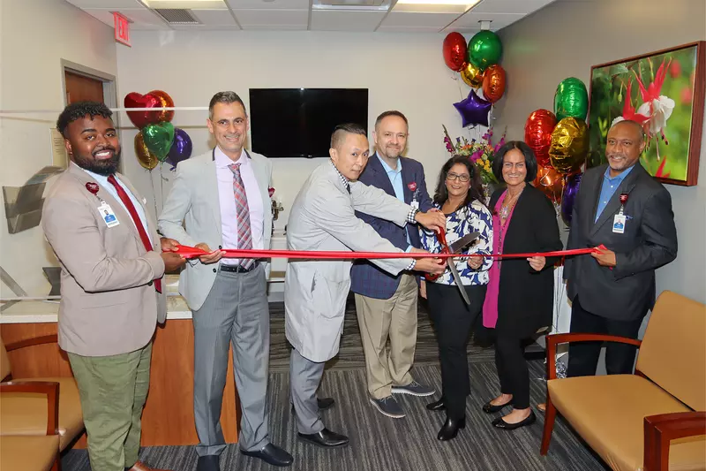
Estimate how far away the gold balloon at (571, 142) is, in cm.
355.8
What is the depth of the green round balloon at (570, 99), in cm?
370.5
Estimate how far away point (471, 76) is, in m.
6.004
